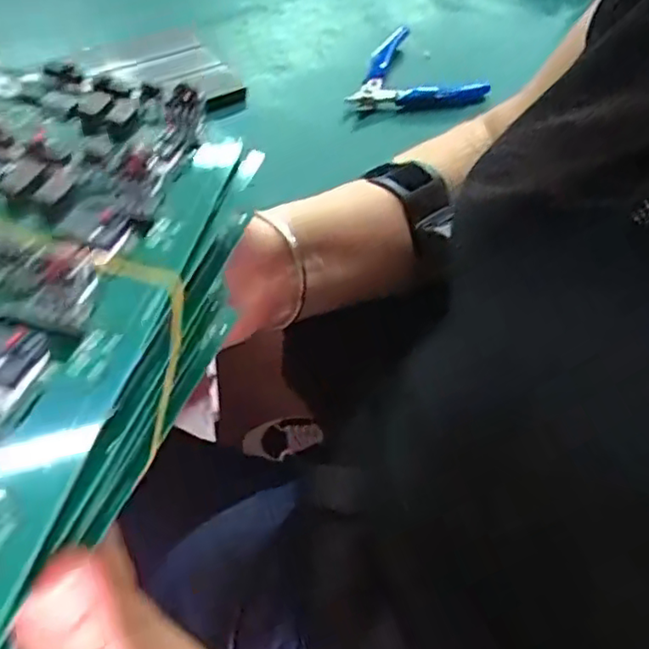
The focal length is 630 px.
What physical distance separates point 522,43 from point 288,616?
512 millimetres

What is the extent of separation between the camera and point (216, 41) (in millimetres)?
506

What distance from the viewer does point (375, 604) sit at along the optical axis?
33.4cm

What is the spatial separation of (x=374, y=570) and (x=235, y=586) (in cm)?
11.0

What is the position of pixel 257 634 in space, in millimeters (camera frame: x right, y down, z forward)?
(-41, 192, 387)

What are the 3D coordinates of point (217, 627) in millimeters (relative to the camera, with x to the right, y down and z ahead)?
(-66, 187, 386)

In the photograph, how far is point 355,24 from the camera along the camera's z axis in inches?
22.50

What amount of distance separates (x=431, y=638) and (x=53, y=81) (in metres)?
0.293

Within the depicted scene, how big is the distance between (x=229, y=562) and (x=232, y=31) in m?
0.419

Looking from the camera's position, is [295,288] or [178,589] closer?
[295,288]

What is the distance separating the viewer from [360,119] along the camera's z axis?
19.33 inches

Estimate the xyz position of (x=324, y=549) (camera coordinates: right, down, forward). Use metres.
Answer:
(0.000, 0.132, 0.368)

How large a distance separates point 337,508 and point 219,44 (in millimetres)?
372

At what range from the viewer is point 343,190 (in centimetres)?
35.4

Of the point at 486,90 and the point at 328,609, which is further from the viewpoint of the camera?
the point at 486,90

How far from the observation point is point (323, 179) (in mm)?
487

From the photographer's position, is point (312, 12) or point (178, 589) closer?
point (178, 589)

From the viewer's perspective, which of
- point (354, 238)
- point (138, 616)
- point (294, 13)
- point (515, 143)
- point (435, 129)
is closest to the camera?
point (138, 616)

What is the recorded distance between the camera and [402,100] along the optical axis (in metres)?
0.497

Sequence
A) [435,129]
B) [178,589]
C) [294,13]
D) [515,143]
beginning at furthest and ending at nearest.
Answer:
[294,13] → [435,129] → [178,589] → [515,143]

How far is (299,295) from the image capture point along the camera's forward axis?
31.9cm

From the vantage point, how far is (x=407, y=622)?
0.319m

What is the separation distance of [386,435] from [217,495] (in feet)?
0.599
